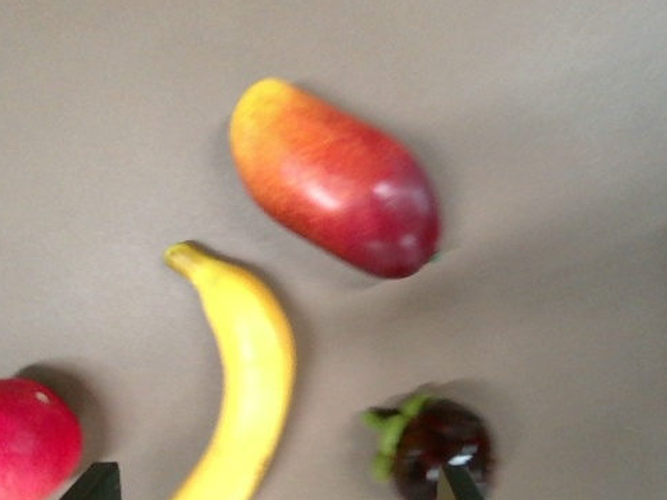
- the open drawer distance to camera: not visible
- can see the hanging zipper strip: no
- red-and-yellow mango (x, y): (x=336, y=179)
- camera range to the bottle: not visible
